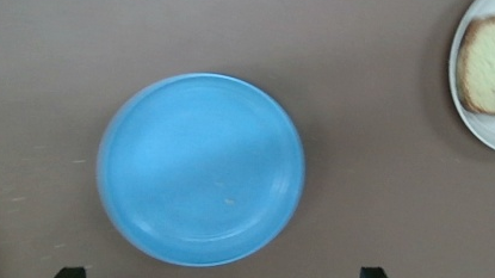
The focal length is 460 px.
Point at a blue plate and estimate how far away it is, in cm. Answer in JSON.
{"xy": [200, 161], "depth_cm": 47.4}
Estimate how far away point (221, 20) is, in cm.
46.0
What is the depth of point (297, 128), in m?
0.488
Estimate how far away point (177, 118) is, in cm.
46.3
